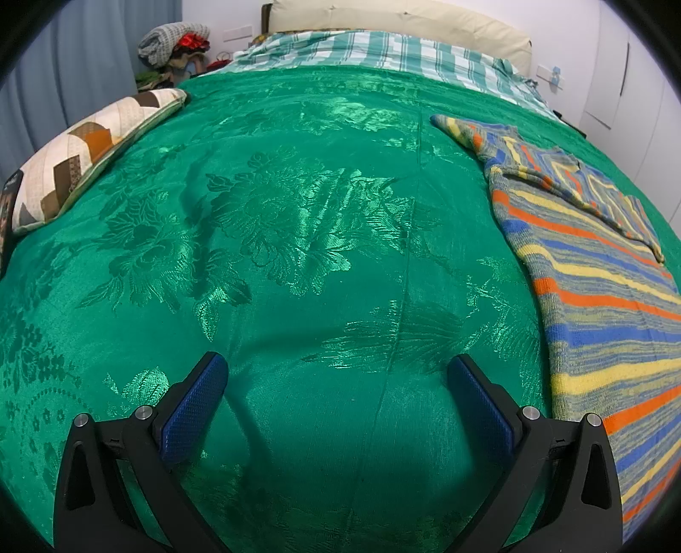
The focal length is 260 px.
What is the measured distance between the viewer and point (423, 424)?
7.9cm

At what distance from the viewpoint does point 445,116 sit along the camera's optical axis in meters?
0.258

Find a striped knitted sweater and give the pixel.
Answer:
(596, 272)

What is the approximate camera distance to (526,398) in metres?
0.081

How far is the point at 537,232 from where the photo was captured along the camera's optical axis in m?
0.137

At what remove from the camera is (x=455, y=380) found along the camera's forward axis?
86 millimetres

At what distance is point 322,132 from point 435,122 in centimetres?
14.8

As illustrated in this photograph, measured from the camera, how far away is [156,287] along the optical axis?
10.7 cm

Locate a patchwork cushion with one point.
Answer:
(85, 153)

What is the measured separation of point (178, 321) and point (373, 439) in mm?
91

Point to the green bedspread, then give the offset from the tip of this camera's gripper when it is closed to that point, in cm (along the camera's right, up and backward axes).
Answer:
(297, 238), offset (-1.9, 5.5, 0.3)

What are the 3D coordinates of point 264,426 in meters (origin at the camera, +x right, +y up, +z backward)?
(-0.025, -0.051, -0.078)

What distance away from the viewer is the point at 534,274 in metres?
0.113

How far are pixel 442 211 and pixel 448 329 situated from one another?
7.7 cm

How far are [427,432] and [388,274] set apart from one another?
0.067 metres

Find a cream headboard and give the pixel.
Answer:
(400, 16)

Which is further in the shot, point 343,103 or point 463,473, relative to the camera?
point 343,103

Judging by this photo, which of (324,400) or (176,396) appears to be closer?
(176,396)

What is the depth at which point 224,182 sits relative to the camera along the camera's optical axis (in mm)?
157

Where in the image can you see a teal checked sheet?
(375,46)

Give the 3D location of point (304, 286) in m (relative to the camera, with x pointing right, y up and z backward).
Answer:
(-0.014, -0.003, -0.111)

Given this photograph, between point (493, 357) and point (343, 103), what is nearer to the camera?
point (493, 357)
